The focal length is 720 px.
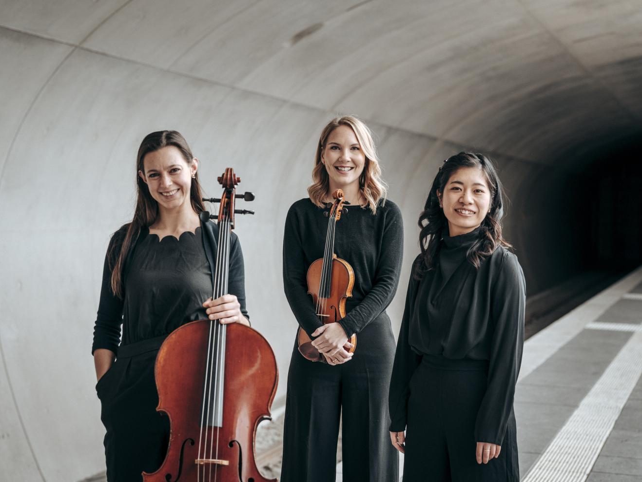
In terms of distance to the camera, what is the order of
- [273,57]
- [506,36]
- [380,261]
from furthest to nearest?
[506,36], [273,57], [380,261]

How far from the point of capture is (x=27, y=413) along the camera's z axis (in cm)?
462

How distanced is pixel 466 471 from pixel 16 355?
3.23m

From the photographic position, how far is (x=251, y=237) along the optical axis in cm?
755

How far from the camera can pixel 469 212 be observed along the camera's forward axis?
2.57 m

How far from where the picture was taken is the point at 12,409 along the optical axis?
4511 mm

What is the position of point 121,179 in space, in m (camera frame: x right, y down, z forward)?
(-1.54, -0.47, 5.55)

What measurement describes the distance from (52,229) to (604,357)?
5615mm

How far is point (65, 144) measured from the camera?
4882 millimetres

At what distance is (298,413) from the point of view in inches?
113

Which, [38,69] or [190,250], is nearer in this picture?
[190,250]

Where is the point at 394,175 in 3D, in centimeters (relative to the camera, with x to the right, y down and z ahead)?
(107, -96, 1052)

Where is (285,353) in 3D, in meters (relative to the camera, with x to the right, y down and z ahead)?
(-0.40, 1.27, 8.13)

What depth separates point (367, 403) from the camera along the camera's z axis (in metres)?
2.82

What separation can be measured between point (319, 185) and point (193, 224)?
1.96ft

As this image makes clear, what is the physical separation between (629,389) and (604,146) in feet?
52.0

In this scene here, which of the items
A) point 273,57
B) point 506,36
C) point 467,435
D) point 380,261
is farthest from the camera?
point 506,36

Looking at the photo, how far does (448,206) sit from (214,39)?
3287 millimetres

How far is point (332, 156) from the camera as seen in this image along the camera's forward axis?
2.93 metres

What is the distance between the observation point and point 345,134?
2.93 meters

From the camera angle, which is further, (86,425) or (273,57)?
(273,57)

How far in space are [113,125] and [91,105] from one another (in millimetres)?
335

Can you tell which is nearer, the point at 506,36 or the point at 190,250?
the point at 190,250
